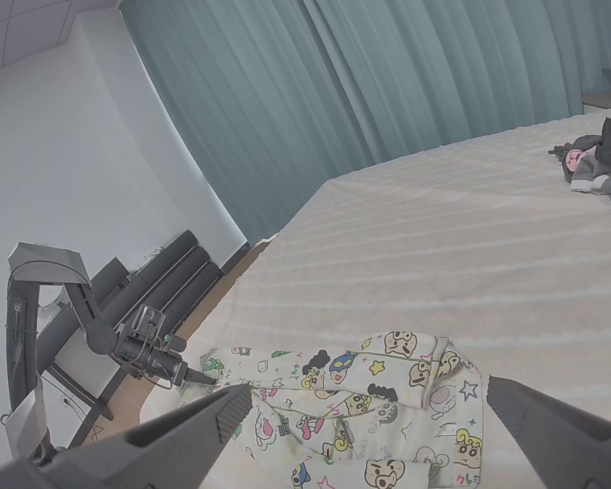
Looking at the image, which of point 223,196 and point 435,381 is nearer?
point 435,381

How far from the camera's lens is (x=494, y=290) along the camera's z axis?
33.1cm

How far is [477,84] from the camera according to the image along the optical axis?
3.453 ft

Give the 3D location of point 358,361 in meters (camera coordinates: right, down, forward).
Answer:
(0.072, 0.168, 0.335)

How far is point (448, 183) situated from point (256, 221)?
2083 millimetres

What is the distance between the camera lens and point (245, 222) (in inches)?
103.76

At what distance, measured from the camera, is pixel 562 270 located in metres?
0.270

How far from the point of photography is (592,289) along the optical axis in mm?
213

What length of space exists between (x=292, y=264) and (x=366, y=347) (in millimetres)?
492

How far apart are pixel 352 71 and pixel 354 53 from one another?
4.24 inches

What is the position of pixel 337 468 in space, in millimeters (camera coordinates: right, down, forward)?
(24, 253, 224)

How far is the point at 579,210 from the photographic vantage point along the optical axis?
32.7 centimetres

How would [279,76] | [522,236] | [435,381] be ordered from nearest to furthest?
[435,381]
[522,236]
[279,76]

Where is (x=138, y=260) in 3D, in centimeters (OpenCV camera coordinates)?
(-142.5, 11.8, 201.5)

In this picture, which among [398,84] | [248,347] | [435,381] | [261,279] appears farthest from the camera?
[398,84]

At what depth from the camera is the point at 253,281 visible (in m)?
0.867

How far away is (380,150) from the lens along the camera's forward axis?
1.537m

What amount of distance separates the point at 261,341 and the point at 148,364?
9.64 inches

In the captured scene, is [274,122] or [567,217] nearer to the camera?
[567,217]

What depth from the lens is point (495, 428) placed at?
0.600 feet

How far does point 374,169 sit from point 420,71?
64.6 cm
